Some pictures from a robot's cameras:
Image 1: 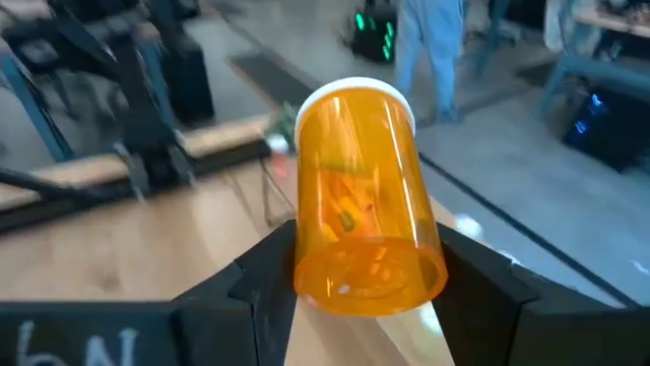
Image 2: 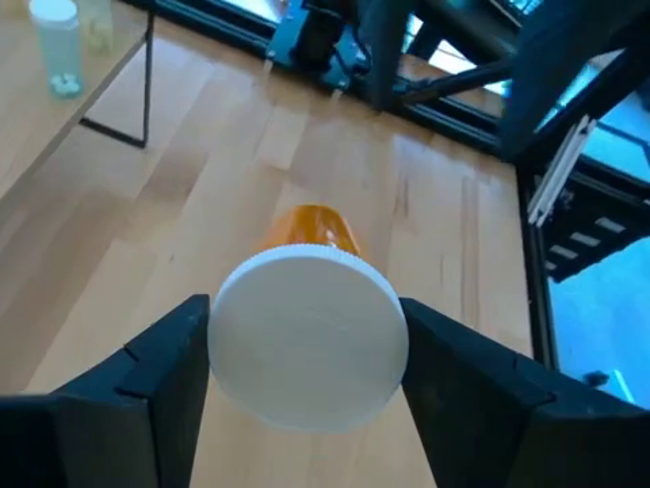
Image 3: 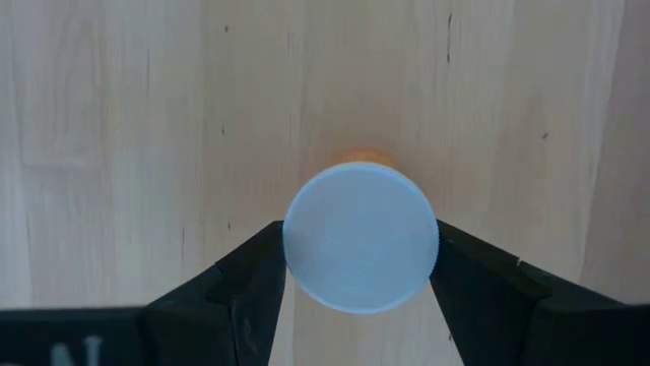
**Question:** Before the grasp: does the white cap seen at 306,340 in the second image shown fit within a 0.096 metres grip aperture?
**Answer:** Yep.

